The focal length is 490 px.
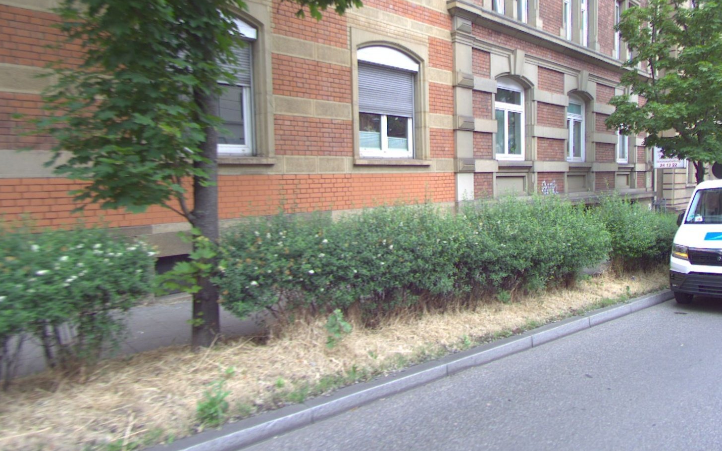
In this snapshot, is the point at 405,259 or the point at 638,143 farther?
the point at 638,143

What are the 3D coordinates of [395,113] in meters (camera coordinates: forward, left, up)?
(9.85, -0.70, 2.18)

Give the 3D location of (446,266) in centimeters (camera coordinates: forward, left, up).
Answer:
(554, -98, -45)

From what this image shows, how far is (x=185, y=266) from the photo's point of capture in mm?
4053

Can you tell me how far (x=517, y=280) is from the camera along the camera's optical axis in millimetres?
6984

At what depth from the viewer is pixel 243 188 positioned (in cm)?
748

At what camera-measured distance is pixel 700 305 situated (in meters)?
8.31

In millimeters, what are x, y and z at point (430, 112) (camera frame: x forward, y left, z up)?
(10225, -1470, 2283)

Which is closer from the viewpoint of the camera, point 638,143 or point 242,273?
point 242,273

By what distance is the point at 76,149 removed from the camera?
3606mm

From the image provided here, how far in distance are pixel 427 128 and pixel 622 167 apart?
35.0 feet

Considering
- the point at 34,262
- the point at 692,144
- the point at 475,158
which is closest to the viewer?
the point at 34,262

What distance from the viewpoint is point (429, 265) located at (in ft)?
17.4

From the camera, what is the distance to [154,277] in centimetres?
362

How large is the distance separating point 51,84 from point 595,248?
24.8 feet

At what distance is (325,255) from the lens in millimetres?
4483

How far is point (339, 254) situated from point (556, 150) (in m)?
11.1

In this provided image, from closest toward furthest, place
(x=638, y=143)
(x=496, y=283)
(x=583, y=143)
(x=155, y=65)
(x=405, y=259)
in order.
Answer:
(x=155, y=65) → (x=405, y=259) → (x=496, y=283) → (x=583, y=143) → (x=638, y=143)

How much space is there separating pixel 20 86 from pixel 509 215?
245 inches

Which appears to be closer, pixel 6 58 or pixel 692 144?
pixel 6 58

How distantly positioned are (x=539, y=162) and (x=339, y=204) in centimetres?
688

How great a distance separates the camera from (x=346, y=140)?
28.8 ft

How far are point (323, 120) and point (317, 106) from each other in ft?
0.80
